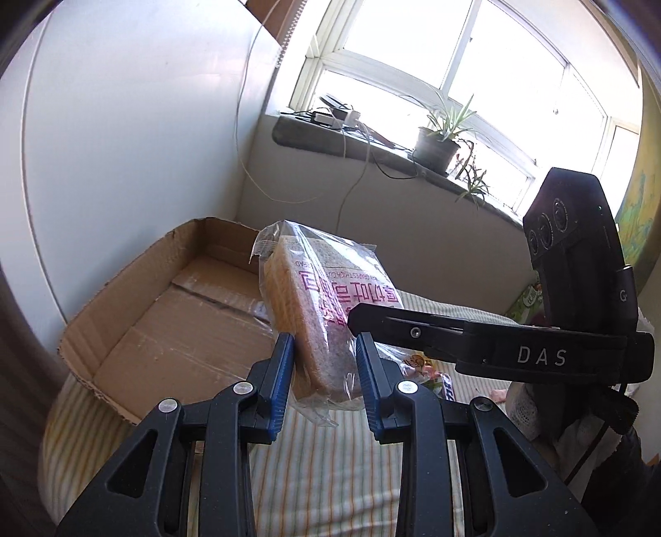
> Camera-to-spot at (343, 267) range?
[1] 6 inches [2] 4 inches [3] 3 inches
1
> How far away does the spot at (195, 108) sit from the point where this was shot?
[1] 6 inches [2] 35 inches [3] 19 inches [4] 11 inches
4
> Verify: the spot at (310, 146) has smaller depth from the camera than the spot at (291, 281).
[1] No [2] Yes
1
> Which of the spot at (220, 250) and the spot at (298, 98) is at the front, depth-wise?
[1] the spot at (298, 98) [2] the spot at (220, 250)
2
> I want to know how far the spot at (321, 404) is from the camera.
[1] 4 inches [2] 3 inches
1
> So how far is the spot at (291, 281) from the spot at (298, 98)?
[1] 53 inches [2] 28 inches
1
